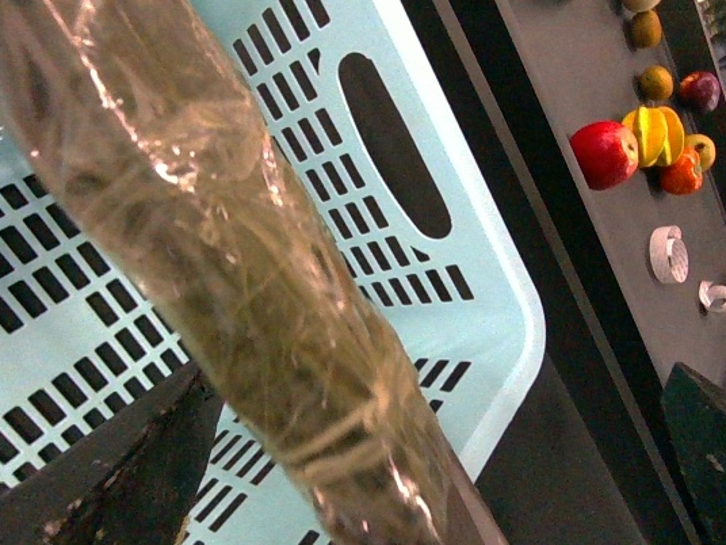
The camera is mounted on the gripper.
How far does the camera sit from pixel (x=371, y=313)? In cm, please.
About 7.0 centimetres.
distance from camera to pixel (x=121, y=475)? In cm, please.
Close to 6.9 centimetres.
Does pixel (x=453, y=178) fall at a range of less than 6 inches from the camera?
No.
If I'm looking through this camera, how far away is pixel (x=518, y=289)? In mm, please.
It's 284 millimetres away.
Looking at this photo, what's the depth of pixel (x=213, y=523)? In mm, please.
Its depth is about 266 millimetres.
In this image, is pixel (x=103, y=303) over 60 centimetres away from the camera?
No.
